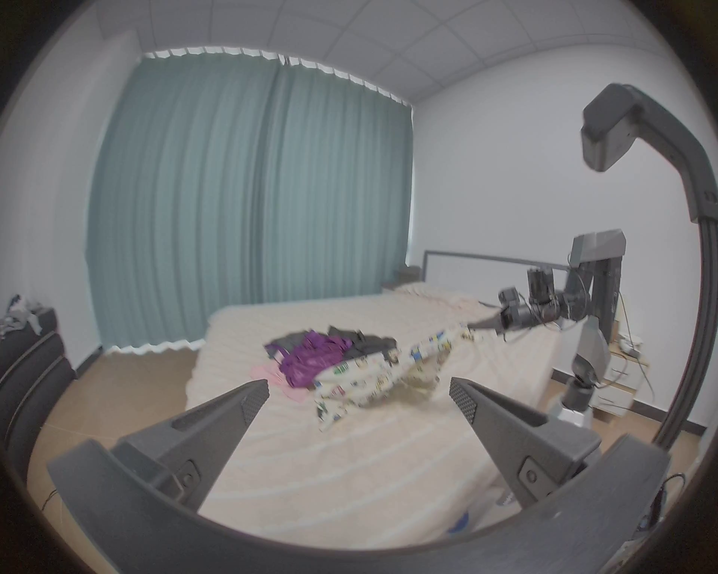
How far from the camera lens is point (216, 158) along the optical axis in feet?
3.832

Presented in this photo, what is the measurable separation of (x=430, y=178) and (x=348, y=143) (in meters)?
0.998

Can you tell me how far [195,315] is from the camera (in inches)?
52.29

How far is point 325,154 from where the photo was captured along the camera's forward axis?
1618 millimetres

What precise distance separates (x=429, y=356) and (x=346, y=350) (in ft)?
0.988

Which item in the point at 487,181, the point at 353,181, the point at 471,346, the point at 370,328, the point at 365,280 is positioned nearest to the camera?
the point at 471,346

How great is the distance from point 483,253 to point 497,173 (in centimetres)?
74.4

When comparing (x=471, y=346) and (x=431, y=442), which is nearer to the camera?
(x=431, y=442)

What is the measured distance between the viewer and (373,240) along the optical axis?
2.081 metres

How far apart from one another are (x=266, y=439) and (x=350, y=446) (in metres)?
0.193

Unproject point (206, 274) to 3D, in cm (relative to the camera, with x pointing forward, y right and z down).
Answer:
(133.6, -123.3, -9.9)

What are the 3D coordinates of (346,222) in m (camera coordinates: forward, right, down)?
(1.875, -0.117, -0.642)

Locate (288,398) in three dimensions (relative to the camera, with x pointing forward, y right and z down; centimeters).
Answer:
(48.7, -19.8, 31.7)

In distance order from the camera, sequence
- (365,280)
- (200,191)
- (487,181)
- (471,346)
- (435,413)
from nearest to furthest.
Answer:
(435,413), (471,346), (200,191), (487,181), (365,280)

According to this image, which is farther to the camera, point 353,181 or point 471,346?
point 353,181

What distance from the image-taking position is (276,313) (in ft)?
3.912

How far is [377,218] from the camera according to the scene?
2.061 metres

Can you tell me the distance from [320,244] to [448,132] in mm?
1875

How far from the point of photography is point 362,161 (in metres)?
1.826

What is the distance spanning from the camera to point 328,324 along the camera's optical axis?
105.9 centimetres

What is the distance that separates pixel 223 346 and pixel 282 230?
113.7 centimetres

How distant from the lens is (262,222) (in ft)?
4.812

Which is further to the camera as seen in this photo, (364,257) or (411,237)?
(411,237)
